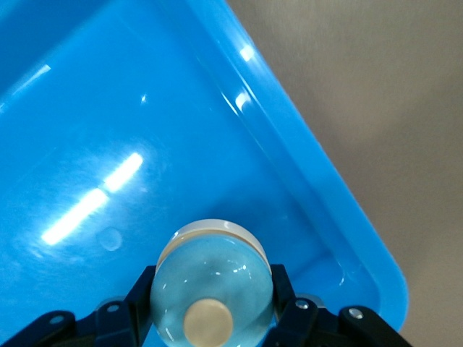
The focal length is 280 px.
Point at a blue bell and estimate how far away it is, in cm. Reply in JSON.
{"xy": [210, 277], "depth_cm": 11.5}
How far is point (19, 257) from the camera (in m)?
0.18
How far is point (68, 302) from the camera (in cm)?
18.9
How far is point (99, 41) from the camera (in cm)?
15.8
